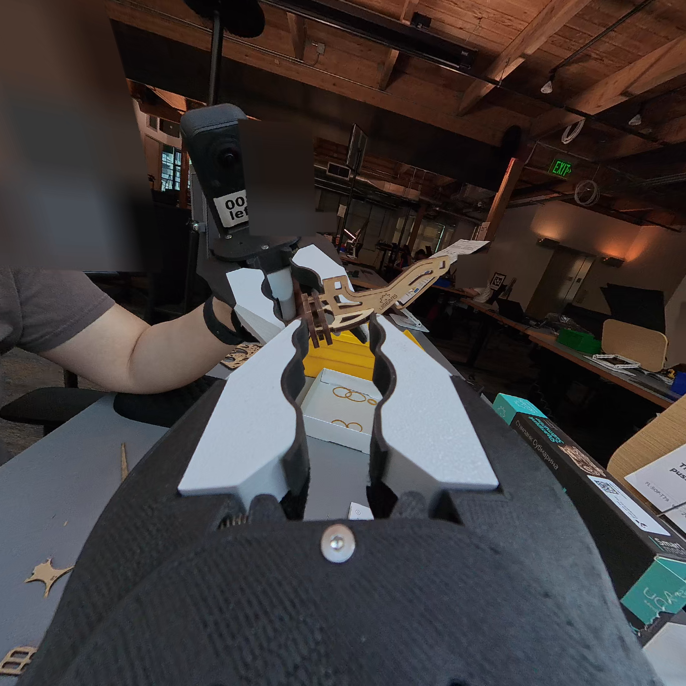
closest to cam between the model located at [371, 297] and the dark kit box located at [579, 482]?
model
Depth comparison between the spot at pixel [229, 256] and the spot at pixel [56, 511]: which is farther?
spot at pixel [56, 511]
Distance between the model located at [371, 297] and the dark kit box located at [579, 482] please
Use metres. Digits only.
0.219
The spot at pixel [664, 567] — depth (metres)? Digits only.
0.160
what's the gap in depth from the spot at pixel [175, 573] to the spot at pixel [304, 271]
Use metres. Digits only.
0.164
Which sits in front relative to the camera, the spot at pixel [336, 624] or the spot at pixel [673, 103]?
spot at pixel [336, 624]
